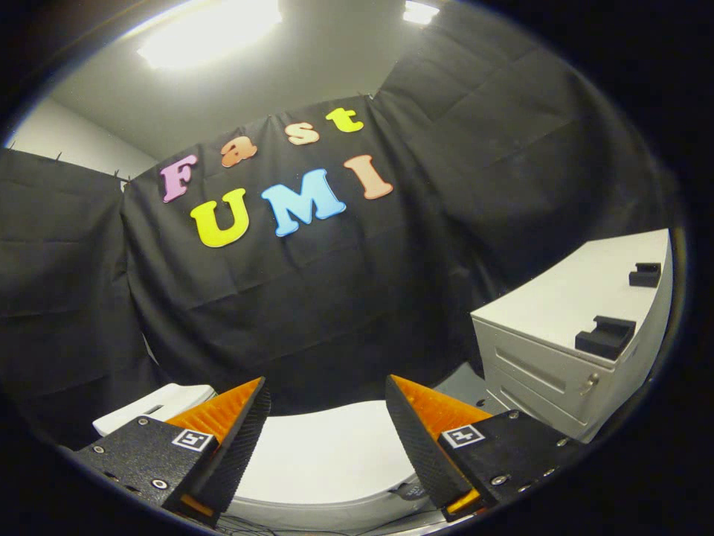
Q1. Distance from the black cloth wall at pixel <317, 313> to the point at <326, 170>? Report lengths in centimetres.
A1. 82.4cm.

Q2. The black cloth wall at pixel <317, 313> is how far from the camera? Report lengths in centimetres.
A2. 107.3cm.

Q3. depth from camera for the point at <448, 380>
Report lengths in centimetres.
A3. 110.6cm.

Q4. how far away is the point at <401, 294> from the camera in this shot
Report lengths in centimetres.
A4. 116.0cm.

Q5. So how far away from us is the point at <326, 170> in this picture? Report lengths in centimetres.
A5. 116.9cm.

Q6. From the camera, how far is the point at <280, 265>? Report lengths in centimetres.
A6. 107.1cm.

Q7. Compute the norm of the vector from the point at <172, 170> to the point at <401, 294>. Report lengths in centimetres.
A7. 153.6cm.

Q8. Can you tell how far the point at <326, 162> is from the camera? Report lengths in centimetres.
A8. 117.8cm.

